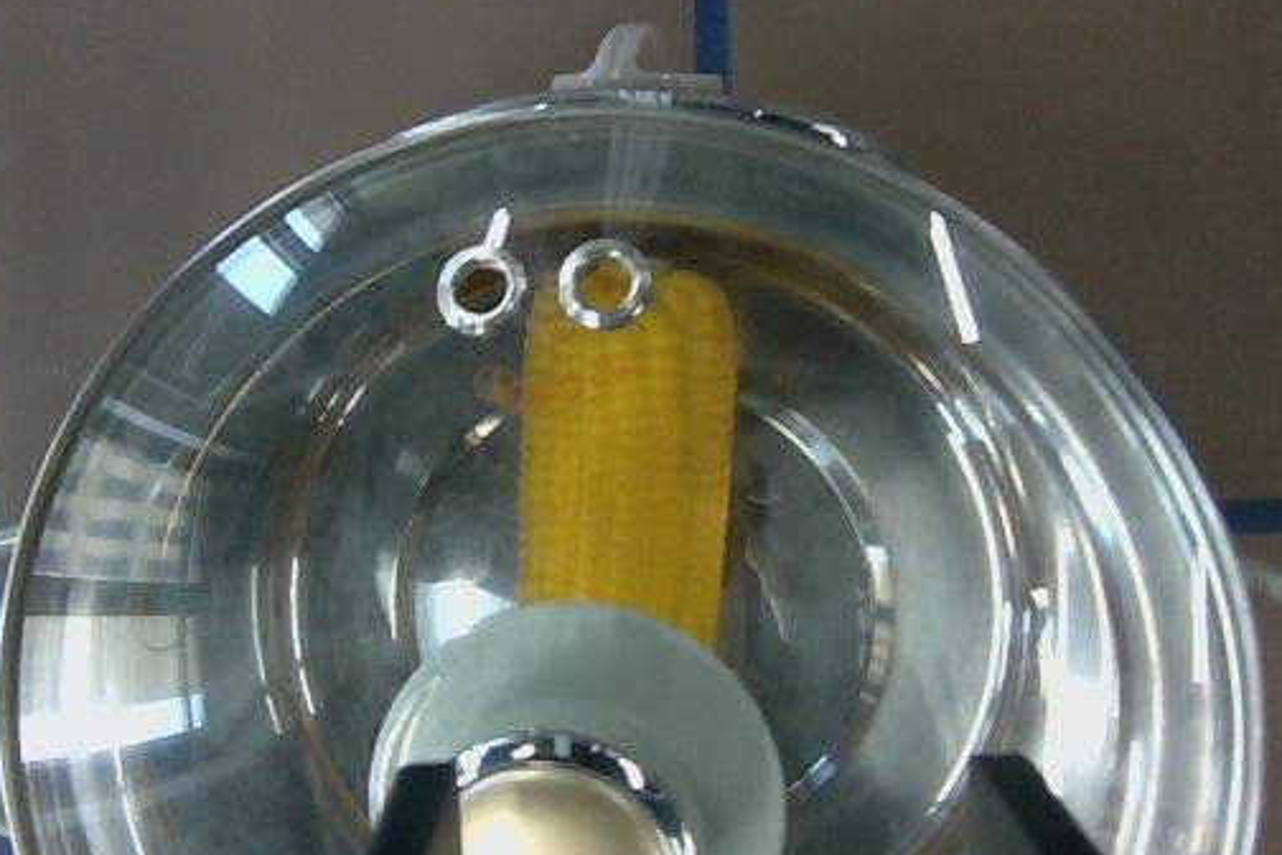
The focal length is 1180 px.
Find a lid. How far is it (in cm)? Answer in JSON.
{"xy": [975, 553], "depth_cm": 27.4}
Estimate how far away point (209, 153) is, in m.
0.384
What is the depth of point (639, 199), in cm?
25.5
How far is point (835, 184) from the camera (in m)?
0.243
